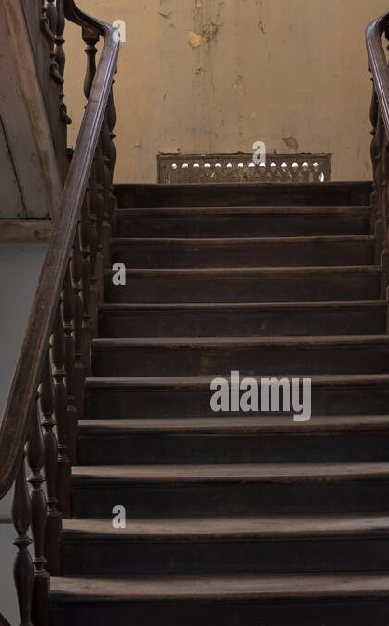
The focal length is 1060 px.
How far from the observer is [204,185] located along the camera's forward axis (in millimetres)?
5440

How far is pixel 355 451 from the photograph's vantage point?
400cm

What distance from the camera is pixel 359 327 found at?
4.61 m

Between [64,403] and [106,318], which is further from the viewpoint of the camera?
[106,318]

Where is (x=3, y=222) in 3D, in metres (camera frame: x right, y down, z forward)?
(-0.89, -0.41, 5.11)

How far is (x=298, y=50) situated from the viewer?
7.13 metres

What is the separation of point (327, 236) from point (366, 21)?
2612 mm

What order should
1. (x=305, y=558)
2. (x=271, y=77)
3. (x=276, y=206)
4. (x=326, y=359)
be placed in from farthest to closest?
(x=271, y=77) → (x=276, y=206) → (x=326, y=359) → (x=305, y=558)

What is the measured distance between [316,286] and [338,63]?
2763 millimetres

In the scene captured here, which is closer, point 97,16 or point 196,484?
point 196,484

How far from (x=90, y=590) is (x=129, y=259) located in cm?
205

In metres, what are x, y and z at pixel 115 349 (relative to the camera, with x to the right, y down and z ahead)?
(-0.33, 0.16, 4.50)

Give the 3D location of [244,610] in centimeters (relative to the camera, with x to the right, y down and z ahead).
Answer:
(16, 95, 332)

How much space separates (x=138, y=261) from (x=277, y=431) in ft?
4.47

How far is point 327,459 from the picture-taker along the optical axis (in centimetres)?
401

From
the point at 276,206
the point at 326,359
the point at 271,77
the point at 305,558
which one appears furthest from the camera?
the point at 271,77

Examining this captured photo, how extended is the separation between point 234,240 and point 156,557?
187cm

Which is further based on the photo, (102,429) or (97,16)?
(97,16)

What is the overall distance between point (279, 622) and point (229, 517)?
54 cm

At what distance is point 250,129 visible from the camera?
7.13 meters

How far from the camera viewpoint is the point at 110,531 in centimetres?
355

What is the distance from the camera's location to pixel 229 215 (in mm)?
5240

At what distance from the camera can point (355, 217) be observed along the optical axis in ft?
17.0
